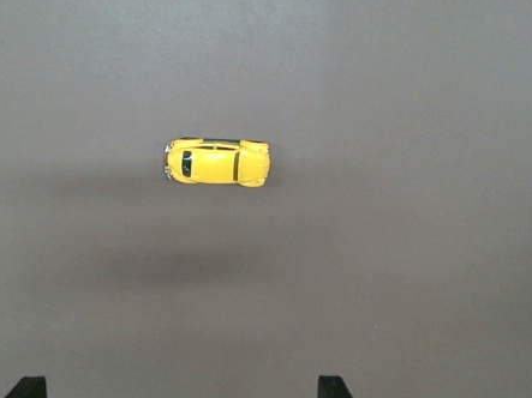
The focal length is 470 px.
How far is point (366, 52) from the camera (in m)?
0.47
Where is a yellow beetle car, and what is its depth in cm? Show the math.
Pixel: (193, 161)
Edges: (164, 158), (270, 164)
Size in the image = sqrt((270 - 164)^2 + (164 - 158)^2) = 106 px
Actual size: about 10.8 cm
Depth = focal length * actual size / size in the image = 470 * 10.8 / 106 = 47.9 cm
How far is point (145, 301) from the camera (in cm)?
53.8
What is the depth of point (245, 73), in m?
0.47
